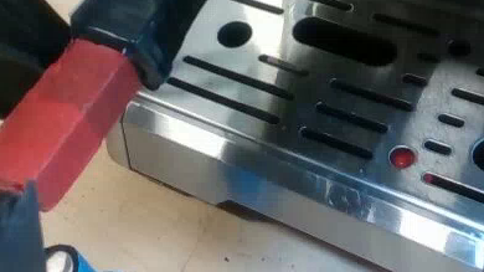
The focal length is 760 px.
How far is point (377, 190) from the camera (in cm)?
32.8
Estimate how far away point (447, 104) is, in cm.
34.8
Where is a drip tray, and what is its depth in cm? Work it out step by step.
Position in the image: (343, 109)
Endpoints: (343, 248), (437, 8)
Apparent span = sqrt((437 - 343)^2 + (248 - 8)^2) = 258 px
True span: about 13.0 cm
Distance from the camera = focal length * true span / apparent span = 760 * 13.0 / 258 = 38.3 cm
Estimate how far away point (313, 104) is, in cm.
36.3
